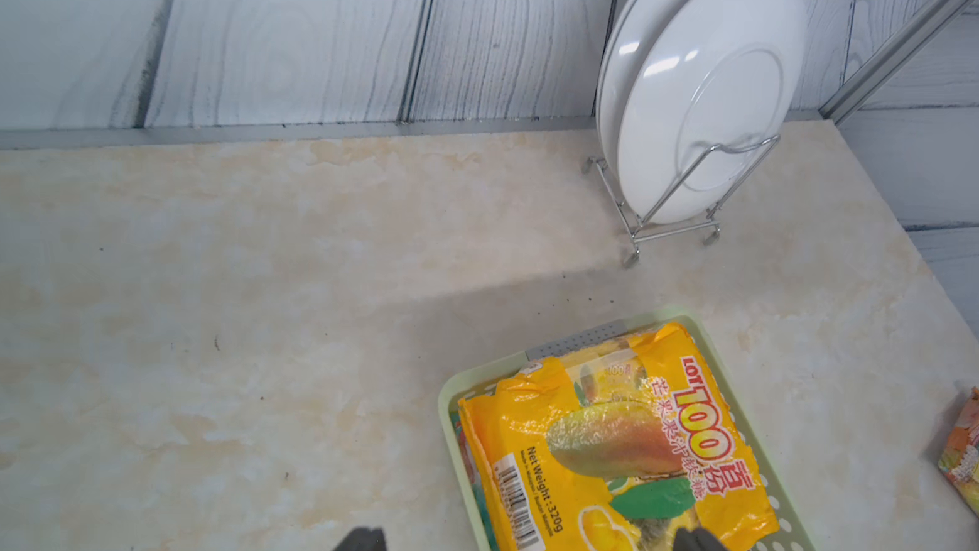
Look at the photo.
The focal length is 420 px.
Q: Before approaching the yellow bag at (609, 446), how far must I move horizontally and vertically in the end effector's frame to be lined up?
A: The sideways and vertical offset from the gripper's axis to the yellow bag at (609, 446) is 52 millimeters to the right and 87 millimeters down.
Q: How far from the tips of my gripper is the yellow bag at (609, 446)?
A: The straight-line distance between the gripper tips and the yellow bag is 152 millimeters.
